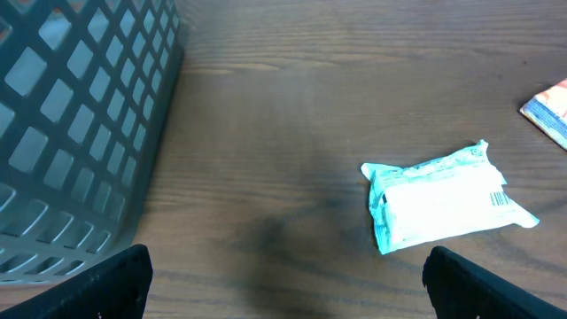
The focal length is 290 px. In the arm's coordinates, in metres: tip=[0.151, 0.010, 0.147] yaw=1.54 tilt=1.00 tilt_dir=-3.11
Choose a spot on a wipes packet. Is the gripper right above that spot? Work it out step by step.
Wipes packet: at (438, 199)
Going straight down, the gripper lands at: (303, 304)
Offset right in the image ≈ 0.115 m
Offset up in the image ≈ 0.076 m
Image right, in the arm's axes = (cos(yaw), sin(yaw)) = (cos(1.54), sin(1.54)) = (0.031, 1.000)
Image up, in the arm's axes = (-sin(yaw), cos(yaw)) = (-1.000, 0.031)
Move = offset right * image right + offset up * image up = 0.115 * (0.031, 1.000) + 0.076 * (-1.000, 0.031) = (-0.072, 0.117) m
Goal = tip + move = (0.151, 0.010) + (-0.072, 0.117) = (0.079, 0.127) m
Distance to move = sqrt((-0.072)^2 + 0.117^2) = 0.137 m
Lined up (within 0.02 m)? 0.137 >= 0.02, so no
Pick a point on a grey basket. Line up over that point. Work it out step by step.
Grey basket: at (91, 52)
Going straight down, the gripper lands at: (303, 304)
Offset right in the image ≈ -0.140 m
Offset up in the image ≈ 0.146 m
Image right, in the arm's axes = (cos(yaw), sin(yaw)) = (cos(1.54), sin(1.54)) = (0.031, 1.000)
Image up, in the arm's axes = (-sin(yaw), cos(yaw)) = (-1.000, 0.031)
Move = offset right * image right + offset up * image up = -0.140 * (0.031, 1.000) + 0.146 * (-1.000, 0.031) = (-0.150, -0.135) m
Goal = tip + move = (0.151, 0.010) + (-0.150, -0.135) = (0.001, -0.125) m
Distance to move = sqrt((-0.150)^2 + (-0.135)^2) = 0.202 m
Lined up already (within 0.02 m)? 0.202 >= 0.02, so no
